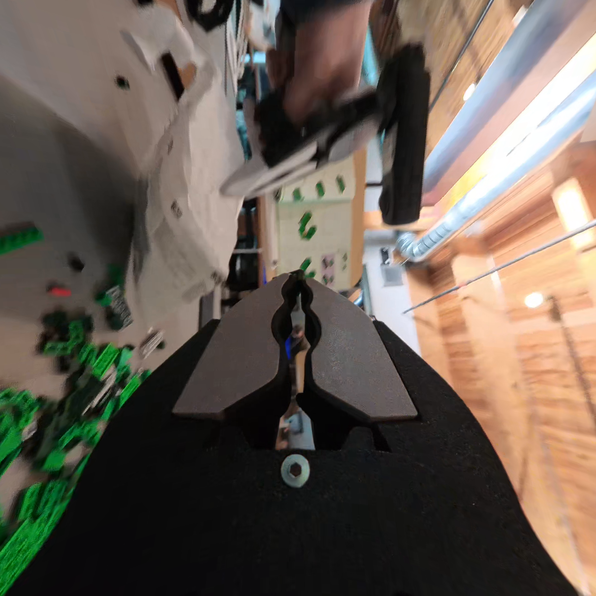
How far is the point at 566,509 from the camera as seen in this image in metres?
2.345

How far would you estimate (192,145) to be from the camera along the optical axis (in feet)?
0.587

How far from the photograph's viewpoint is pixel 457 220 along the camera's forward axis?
8.130ft

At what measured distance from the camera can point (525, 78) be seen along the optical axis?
1795 millimetres

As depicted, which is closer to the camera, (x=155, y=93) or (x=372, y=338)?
(x=372, y=338)

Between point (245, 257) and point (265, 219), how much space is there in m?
1.800

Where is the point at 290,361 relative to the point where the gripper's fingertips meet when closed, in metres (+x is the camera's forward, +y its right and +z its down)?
(1.741, -0.060, 0.488)

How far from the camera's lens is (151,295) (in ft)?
0.739

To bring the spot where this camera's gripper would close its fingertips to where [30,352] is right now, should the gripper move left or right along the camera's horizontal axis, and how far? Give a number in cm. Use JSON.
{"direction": "left", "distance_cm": 18.5}

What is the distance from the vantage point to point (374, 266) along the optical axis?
171.95 inches

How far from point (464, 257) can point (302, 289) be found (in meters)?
3.591

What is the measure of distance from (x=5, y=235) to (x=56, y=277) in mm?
42

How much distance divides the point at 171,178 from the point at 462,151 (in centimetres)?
309.3

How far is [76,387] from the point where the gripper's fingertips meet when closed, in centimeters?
21.1

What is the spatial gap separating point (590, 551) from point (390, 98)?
396.1cm

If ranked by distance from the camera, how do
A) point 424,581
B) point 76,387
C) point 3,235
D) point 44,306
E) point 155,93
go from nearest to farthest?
point 424,581 → point 3,235 → point 44,306 → point 76,387 → point 155,93

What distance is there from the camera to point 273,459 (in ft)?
0.167

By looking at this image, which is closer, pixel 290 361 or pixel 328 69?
pixel 328 69

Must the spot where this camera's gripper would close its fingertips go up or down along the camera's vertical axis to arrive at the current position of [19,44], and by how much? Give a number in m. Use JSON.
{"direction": "up", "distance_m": 0.168}

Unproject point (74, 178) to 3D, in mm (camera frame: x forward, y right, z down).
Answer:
(218, -195, -104)

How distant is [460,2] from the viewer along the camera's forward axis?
321.2 cm

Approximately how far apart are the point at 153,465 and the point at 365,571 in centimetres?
4.4

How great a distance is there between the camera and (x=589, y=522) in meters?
2.176

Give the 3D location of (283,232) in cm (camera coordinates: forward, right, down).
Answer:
(50.2, -2.8, -13.1)

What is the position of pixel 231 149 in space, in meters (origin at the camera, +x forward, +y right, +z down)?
(0.211, -0.056, -0.126)

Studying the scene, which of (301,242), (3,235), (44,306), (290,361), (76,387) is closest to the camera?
(3,235)
